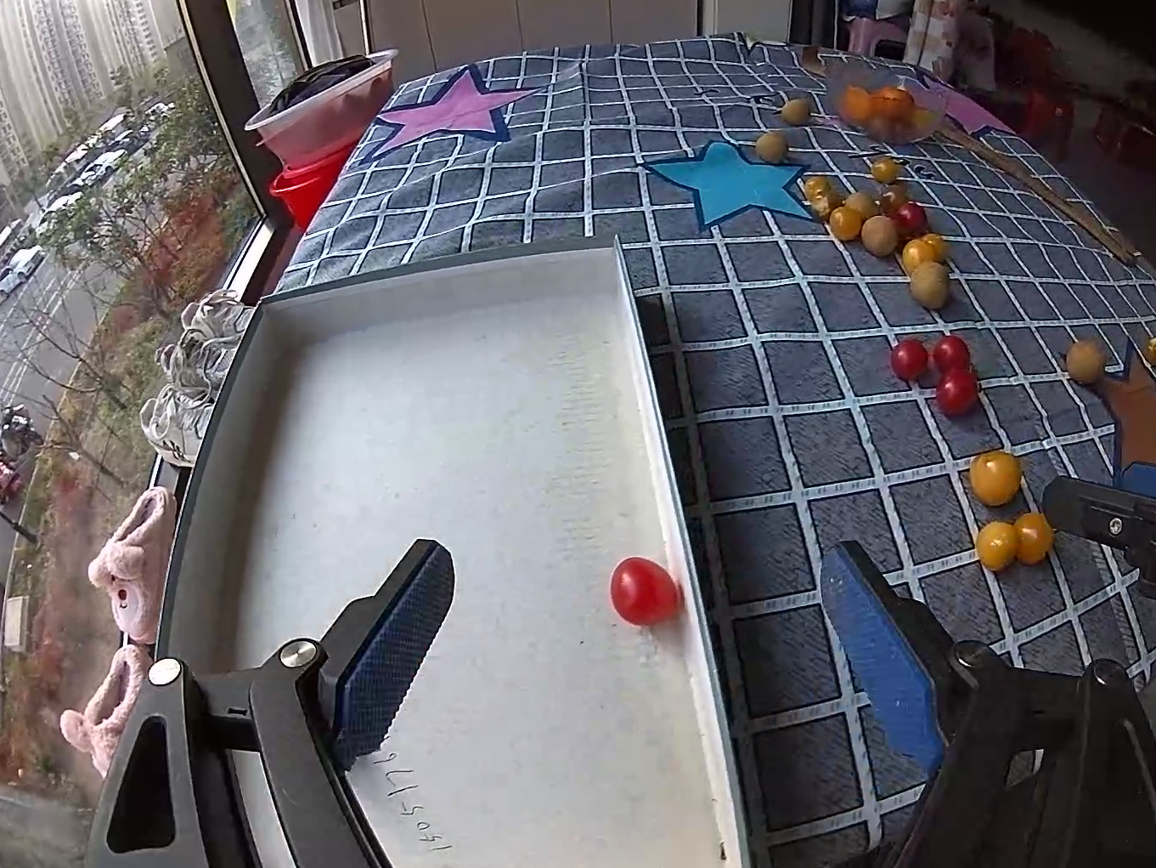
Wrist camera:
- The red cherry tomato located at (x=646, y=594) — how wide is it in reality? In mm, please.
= 22
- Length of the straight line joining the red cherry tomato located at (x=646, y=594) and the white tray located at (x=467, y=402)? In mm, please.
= 125
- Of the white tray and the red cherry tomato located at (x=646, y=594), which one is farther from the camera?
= white tray
